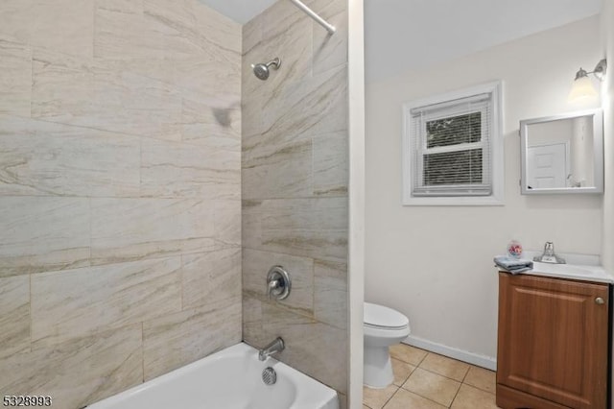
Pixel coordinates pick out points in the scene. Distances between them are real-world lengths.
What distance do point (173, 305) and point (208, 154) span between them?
2.65 ft

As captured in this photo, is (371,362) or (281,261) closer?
(281,261)

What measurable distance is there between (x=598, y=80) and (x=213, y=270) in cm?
270

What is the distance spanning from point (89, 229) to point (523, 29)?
288cm

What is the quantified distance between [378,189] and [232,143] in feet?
5.32

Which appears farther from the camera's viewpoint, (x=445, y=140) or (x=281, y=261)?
(x=445, y=140)

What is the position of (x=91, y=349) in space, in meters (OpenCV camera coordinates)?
(-0.89, 0.60, 1.13)

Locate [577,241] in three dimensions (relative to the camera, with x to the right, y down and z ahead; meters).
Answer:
(1.81, 0.25, 1.83)

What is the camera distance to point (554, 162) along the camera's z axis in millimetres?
1891

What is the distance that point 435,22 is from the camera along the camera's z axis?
181 cm

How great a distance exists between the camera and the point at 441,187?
2389mm

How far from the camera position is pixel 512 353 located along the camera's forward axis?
1694mm

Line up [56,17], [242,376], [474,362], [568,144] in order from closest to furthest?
[56,17] → [242,376] → [568,144] → [474,362]

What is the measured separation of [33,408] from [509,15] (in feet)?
10.3

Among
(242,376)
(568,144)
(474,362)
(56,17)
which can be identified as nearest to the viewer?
(56,17)

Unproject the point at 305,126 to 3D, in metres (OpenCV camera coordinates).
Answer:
(-0.01, -0.38, 1.34)

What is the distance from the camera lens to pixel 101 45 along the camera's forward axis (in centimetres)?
115

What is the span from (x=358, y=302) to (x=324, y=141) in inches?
29.2

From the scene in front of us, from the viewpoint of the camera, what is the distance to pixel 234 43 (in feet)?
5.37

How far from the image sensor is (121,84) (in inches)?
47.4

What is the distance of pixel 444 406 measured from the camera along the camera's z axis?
174 centimetres

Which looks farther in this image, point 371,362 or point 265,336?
point 371,362

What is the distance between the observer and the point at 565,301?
61.0 inches
